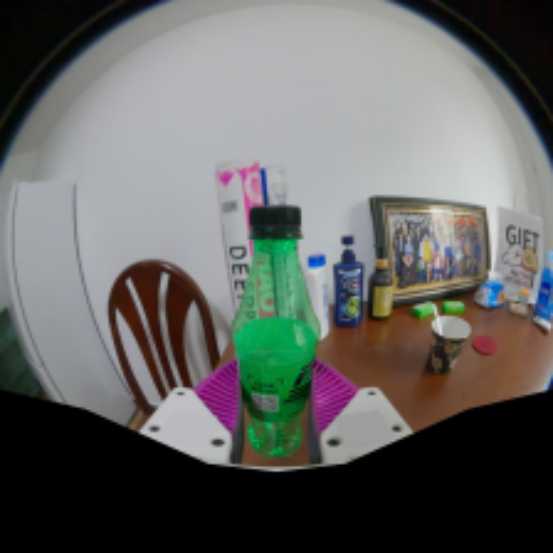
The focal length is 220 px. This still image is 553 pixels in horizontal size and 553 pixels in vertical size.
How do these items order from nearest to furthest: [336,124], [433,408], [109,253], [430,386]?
[433,408], [430,386], [336,124], [109,253]

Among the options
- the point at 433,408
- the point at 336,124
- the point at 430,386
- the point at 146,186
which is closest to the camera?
the point at 433,408

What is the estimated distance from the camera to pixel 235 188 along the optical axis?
28.0cm

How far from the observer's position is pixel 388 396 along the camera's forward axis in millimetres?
295

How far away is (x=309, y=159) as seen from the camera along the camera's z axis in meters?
0.614

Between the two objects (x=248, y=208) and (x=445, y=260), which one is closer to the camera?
(x=248, y=208)

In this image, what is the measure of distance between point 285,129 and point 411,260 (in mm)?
595

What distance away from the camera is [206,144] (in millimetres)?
608

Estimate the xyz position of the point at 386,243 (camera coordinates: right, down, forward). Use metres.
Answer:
(0.338, -0.101, 0.603)

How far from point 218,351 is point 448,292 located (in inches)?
32.30

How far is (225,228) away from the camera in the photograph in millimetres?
301

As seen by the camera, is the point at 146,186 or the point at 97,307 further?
the point at 97,307

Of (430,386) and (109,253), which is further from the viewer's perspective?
(109,253)

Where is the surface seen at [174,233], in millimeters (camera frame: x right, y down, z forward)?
(-363, -150, 692)

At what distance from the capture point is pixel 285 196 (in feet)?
1.254

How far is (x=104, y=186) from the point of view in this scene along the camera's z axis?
0.641 metres

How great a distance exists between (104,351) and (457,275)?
69.34 inches

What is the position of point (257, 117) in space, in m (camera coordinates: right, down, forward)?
(-0.063, -0.531, 0.577)

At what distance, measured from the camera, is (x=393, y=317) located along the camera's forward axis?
1.857ft

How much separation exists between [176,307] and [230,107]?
0.703 metres

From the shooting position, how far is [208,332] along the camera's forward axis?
610mm

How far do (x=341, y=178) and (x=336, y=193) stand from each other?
5.4 centimetres

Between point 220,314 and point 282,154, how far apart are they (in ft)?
1.946
